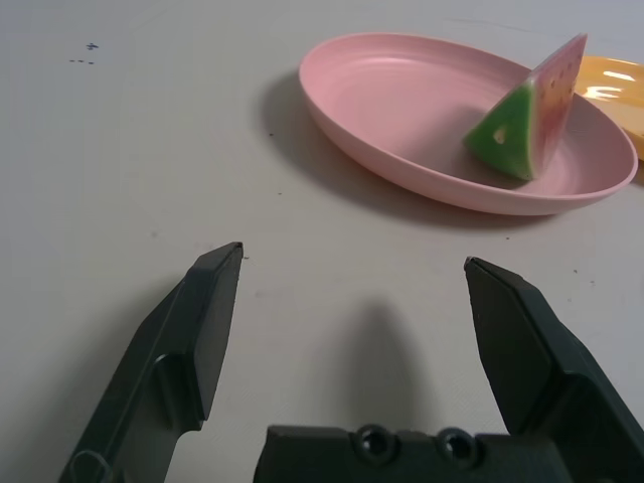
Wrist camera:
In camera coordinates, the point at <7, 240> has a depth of 14.9 cm.
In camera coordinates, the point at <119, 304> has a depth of 13.8 cm.
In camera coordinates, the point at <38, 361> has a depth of 12.2 cm.
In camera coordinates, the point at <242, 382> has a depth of 12.7 cm.
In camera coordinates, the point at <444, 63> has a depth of 29.6 cm.
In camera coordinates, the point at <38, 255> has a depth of 14.7 cm.
